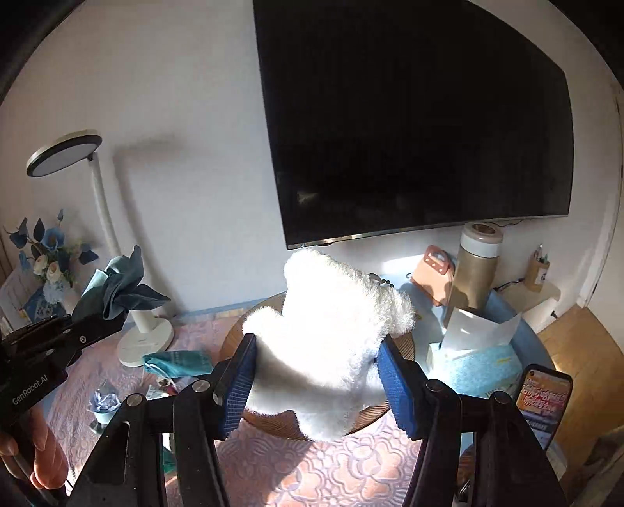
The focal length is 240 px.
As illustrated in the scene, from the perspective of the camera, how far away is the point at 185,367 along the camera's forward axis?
1.049 ft

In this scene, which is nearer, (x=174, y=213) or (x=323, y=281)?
(x=323, y=281)

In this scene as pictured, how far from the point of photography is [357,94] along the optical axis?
27.7 cm

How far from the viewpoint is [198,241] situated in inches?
18.05

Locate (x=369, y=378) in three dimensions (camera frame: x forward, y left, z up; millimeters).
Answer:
(117, -29, -53)

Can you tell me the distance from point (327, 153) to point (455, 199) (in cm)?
26.2

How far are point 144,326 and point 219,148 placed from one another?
16.35 inches

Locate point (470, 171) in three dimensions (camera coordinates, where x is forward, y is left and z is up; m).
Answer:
(0.363, -0.302, 0.203)

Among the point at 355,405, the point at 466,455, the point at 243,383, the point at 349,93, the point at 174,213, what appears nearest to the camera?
the point at 243,383

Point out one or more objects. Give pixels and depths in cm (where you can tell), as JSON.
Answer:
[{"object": "pink patterned cloth", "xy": [304, 468], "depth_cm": 22.7}, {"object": "wall-mounted television", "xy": [421, 129], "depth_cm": 31.4}, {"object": "white plush toy", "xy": [324, 335], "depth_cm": 11.4}, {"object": "white lamp", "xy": [105, 212]}]

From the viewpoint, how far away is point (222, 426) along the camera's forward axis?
6.0 centimetres

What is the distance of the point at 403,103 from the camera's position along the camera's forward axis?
289 mm

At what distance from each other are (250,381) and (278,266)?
432mm

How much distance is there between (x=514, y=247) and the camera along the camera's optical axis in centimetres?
61.0

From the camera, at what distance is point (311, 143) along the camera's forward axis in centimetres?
31.0

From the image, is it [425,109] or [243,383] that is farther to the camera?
[425,109]

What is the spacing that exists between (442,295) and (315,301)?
41.4cm

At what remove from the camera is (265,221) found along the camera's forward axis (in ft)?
1.524
